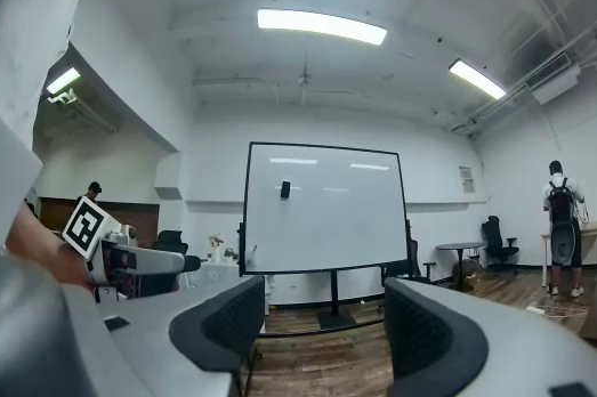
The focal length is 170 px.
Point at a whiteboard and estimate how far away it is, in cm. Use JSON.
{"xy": [323, 207], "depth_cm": 124.5}
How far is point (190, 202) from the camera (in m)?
2.275
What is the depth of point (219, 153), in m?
2.412
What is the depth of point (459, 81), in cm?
226.3
